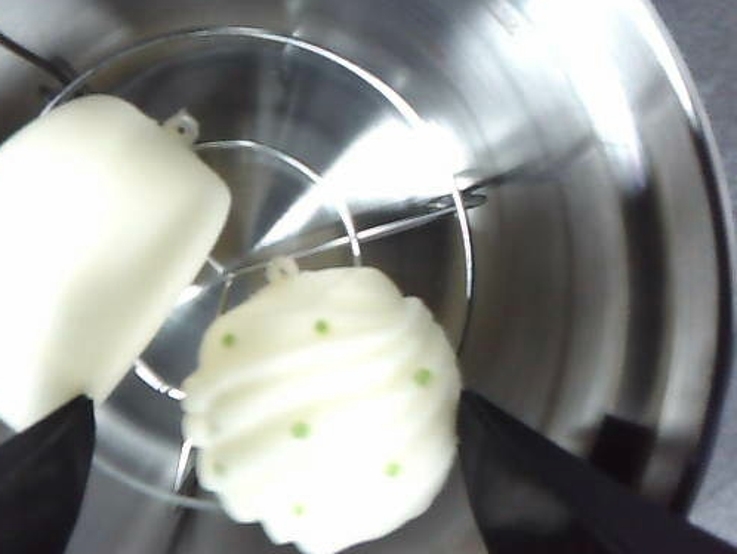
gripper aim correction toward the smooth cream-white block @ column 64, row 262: 3.7 centimeters to the left / 3.0 centimeters up
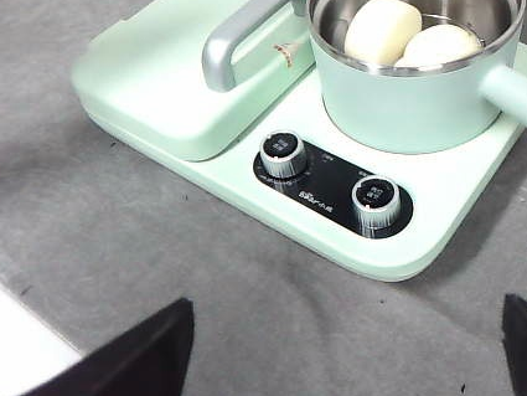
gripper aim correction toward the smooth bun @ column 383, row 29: 2.7 centimeters to the right / 2.7 centimeters up
